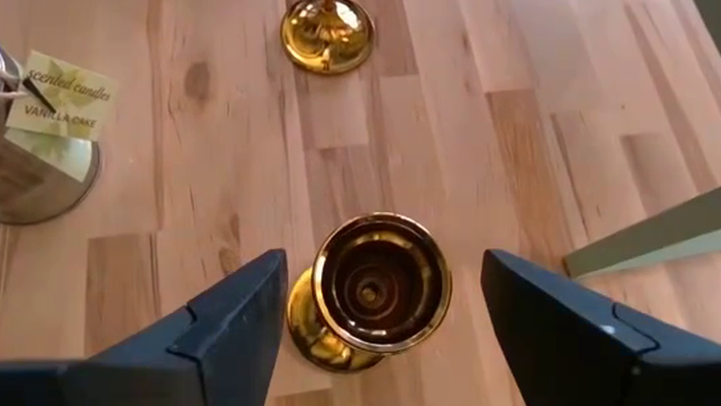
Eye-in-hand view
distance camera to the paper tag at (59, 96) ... 7.8 inches
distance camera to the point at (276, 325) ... 3.7 inches
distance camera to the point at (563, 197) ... 11.4 inches
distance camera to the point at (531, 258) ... 10.8 inches
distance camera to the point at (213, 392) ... 2.4 inches
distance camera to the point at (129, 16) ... 11.5 inches
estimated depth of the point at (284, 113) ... 11.2 inches
